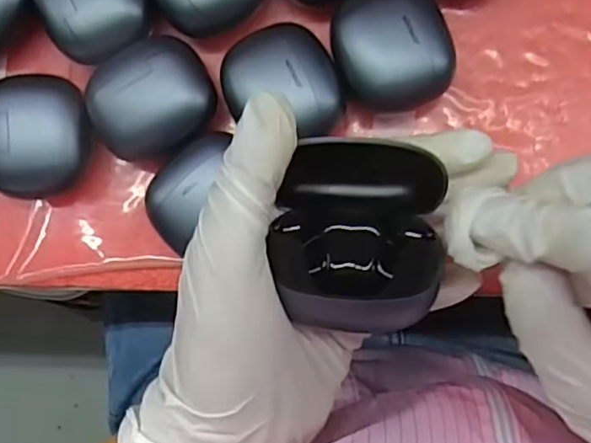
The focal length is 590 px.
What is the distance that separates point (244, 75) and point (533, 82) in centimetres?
13.5

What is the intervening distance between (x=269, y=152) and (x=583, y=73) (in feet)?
0.591

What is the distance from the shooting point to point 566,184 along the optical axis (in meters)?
0.174

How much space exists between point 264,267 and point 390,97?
0.116 metres

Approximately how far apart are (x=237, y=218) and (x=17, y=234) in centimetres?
17.0

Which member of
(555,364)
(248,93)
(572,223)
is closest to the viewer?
(572,223)

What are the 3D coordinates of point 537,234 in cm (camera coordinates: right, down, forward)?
(6.6, 0.4, 16.3)

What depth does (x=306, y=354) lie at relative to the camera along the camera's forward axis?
0.654 feet

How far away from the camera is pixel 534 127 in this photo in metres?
0.276

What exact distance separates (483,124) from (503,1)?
59mm

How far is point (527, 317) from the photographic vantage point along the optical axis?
18.0cm

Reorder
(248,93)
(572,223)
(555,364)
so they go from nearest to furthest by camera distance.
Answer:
(572,223), (555,364), (248,93)

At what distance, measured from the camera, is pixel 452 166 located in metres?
0.197

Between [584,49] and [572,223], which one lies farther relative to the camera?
[584,49]

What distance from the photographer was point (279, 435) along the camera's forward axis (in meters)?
0.195

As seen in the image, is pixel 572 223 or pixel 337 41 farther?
pixel 337 41

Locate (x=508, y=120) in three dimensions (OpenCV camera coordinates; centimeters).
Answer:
(10.0, -4.7, 27.8)

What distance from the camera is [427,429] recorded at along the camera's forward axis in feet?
0.650

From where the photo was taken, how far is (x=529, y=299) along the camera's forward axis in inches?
7.02

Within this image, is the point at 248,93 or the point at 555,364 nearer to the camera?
the point at 555,364

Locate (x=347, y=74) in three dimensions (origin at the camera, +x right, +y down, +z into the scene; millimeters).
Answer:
(23, -65, 263)

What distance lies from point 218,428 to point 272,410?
0.058 ft

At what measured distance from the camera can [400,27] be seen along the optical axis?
0.254 meters
